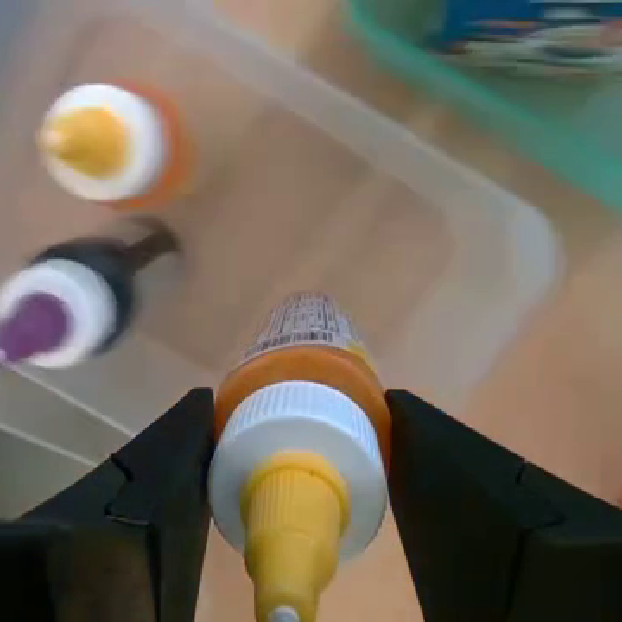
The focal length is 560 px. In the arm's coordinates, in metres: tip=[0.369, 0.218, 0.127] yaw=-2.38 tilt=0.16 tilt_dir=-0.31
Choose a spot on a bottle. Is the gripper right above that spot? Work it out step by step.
Bottle: at (299, 463)
Spot straight below the gripper: (297, 413)
Error right in the image ≈ 0.000 m
Error up in the image ≈ 0.004 m
Image right, in the arm's axes = (cos(yaw), sin(yaw)) = (cos(-2.38), sin(-2.38)) = (-0.724, -0.690)
Image up, in the arm's axes = (-sin(yaw), cos(yaw)) = (0.690, -0.724)
Move = error right * image right + error up * image up = 0.000 * (-0.724, -0.690) + 0.004 * (0.690, -0.724) = (0.003, -0.003) m
Target = tip + move = (0.369, 0.218) + (0.003, -0.003) = (0.372, 0.215) m
Distance to move = sqrt(0.003^2 + (-0.003)^2) = 0.004 m
Lined up (within 0.02 m)? 0.004 < 0.02, so yes
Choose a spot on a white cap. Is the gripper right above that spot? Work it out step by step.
White cap: at (296, 417)
Spot straight below the gripper: (297, 413)
Error right in the image ≈ 0.000 m
Error up in the image ≈ 0.010 m
Image right, in the arm's axes = (cos(yaw), sin(yaw)) = (cos(-2.38), sin(-2.38)) = (-0.724, -0.690)
Image up, in the arm's axes = (-sin(yaw), cos(yaw)) = (0.690, -0.724)
Move = error right * image right + error up * image up = 0.000 * (-0.724, -0.690) + 0.010 * (0.690, -0.724) = (0.007, -0.007) m
Target = tip + move = (0.369, 0.218) + (0.007, -0.007) = (0.376, 0.211) m
Distance to move = sqrt(0.007^2 + (-0.007)^2) = 0.010 m
Lined up (within 0.02 m)? 0.010 < 0.02, so yes
